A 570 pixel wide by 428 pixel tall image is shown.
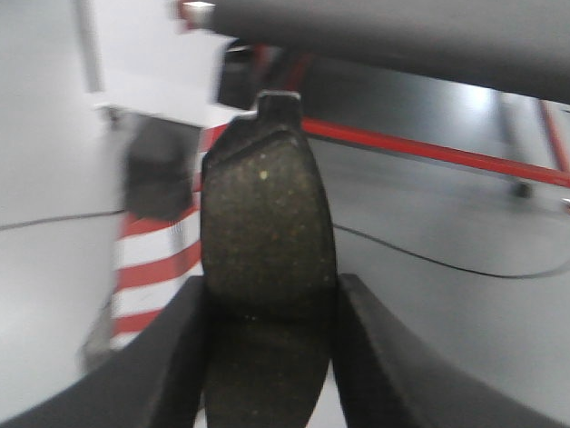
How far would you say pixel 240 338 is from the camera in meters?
0.118

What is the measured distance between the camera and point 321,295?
0.382 feet

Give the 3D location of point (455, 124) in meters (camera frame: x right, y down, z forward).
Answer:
(0.776, -0.408, 2.066)

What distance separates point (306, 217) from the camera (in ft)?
0.369

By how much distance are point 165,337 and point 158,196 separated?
74.6 cm

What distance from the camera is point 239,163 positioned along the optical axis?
0.111 m

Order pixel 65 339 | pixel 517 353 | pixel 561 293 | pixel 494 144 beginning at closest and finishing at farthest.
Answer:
pixel 65 339 < pixel 517 353 < pixel 561 293 < pixel 494 144

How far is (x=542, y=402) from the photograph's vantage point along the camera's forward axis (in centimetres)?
121.6

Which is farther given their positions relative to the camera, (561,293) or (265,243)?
(561,293)

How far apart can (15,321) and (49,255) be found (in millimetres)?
230

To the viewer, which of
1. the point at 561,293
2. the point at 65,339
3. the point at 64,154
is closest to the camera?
the point at 65,339

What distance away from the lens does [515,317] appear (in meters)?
1.396

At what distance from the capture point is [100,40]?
5.145 ft

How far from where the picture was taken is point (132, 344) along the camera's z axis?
94mm

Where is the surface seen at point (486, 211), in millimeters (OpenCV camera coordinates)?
(751, -11, 1711)

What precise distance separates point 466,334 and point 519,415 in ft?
4.591

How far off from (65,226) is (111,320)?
53.1 centimetres

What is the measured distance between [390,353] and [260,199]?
4.6 cm

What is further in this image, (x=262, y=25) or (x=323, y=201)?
(x=262, y=25)

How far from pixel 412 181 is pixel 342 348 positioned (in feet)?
5.811

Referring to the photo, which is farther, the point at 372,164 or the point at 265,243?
the point at 372,164

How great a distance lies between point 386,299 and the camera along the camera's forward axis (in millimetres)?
1397

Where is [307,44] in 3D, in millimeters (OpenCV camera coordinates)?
(44, -342, 891)
